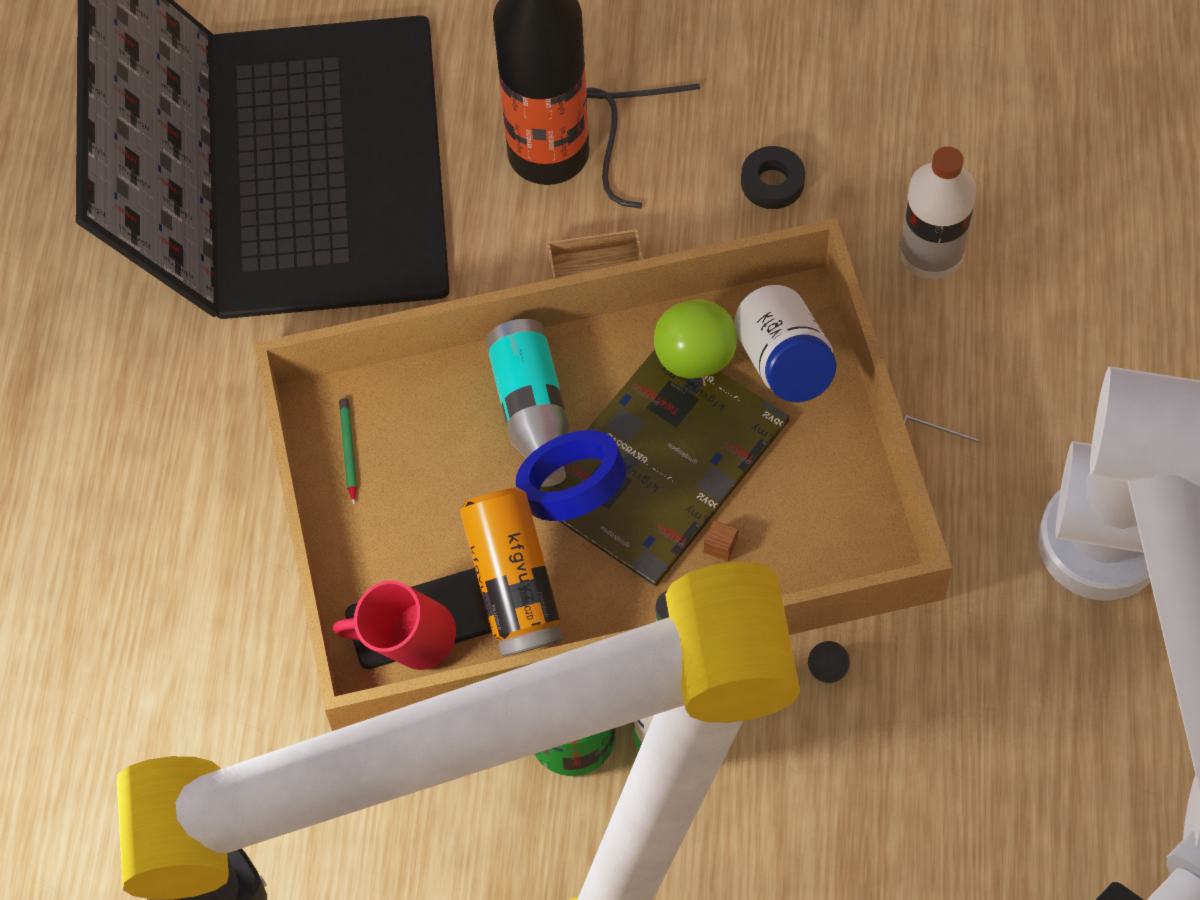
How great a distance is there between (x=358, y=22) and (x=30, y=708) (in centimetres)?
84.3

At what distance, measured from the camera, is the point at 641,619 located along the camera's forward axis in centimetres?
233.7

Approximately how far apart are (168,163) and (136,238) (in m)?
0.131

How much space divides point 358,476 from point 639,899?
682 mm

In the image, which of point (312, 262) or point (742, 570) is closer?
point (742, 570)

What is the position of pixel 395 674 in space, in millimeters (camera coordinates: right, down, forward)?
(-196, 215, 2317)

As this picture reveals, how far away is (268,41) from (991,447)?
907mm

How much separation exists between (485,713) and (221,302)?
1053mm

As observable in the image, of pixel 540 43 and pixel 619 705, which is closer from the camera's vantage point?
pixel 619 705

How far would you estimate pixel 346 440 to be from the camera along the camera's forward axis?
2.423 meters

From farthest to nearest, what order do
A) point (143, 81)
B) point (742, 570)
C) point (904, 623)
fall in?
1. point (143, 81)
2. point (904, 623)
3. point (742, 570)

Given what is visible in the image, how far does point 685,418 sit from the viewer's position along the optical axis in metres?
2.423

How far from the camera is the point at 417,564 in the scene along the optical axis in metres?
2.370

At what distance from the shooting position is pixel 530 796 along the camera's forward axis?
89.02 inches

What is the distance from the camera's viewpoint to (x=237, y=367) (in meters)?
2.480

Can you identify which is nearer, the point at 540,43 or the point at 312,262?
the point at 540,43

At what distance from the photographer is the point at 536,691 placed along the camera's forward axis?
1.539 metres

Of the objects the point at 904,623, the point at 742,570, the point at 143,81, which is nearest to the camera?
the point at 742,570

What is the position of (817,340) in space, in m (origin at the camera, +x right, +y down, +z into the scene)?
(0.208, -0.105, 2.320)

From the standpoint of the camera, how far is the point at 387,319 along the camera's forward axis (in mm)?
2414

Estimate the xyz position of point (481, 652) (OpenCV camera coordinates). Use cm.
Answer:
(-11.4, 19.4, 232.5)

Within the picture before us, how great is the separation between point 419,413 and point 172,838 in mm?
874

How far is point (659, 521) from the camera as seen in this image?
237.2cm
